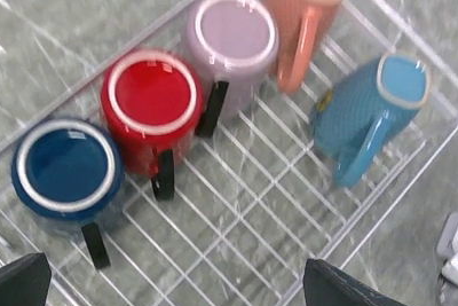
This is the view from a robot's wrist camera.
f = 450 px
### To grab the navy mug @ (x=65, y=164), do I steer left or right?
left

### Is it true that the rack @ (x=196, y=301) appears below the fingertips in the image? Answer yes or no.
yes

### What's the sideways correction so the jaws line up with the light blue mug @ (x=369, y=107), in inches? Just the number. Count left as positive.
-6.1

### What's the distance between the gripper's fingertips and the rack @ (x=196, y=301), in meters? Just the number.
0.317

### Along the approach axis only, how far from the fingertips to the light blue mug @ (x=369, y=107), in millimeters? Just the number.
238

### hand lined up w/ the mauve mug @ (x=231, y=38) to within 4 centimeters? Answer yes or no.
no

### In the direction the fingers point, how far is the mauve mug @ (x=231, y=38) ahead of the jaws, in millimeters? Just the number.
275

